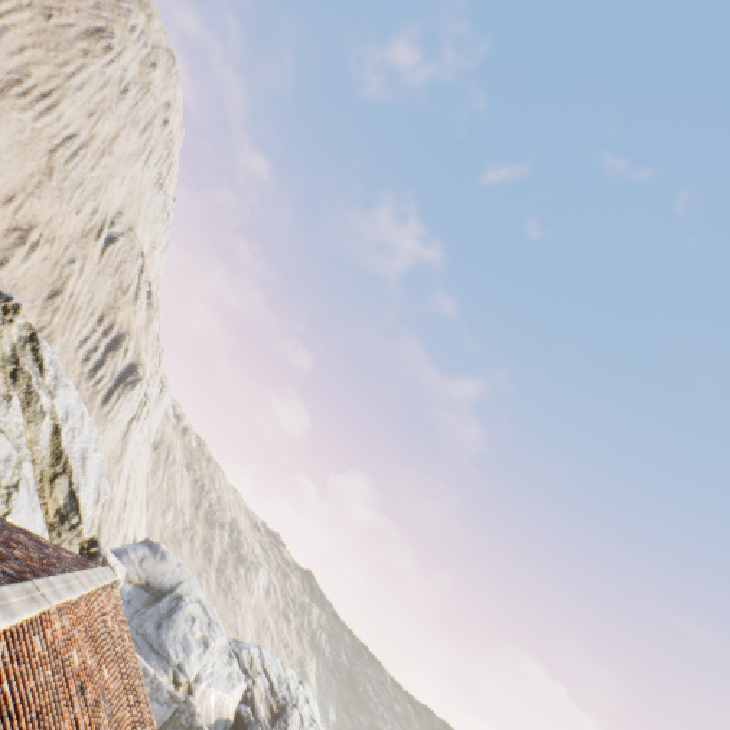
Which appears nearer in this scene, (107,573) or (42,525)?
(107,573)

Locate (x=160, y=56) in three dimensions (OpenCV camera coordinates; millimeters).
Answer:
(-29553, -45039, 65720)

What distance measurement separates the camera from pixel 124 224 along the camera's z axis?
178ft

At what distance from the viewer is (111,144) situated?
51.1m

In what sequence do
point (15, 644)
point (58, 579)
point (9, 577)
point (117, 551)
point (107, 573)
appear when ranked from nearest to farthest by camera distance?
1. point (15, 644)
2. point (9, 577)
3. point (58, 579)
4. point (107, 573)
5. point (117, 551)

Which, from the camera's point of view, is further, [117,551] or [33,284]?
[33,284]

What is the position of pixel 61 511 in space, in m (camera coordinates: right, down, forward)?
(-11.18, 5.29, 18.02)

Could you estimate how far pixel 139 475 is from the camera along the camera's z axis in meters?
50.8

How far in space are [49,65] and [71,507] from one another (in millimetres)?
42475

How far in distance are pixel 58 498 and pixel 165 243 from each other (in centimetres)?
6616

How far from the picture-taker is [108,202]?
50.4 meters

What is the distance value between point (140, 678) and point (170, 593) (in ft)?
42.0

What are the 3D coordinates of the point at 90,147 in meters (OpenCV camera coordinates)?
(-27.31, -21.90, 46.05)

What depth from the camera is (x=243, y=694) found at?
86.1ft

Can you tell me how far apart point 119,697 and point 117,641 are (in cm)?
190

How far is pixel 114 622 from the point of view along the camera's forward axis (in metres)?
11.3

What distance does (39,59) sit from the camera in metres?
39.5

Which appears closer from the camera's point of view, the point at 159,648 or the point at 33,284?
the point at 159,648

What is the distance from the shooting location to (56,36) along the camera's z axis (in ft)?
138

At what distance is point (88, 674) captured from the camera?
7.70 m

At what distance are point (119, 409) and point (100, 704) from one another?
4057 cm

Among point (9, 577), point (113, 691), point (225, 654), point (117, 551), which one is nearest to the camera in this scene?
point (9, 577)

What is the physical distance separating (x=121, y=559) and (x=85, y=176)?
38935 mm
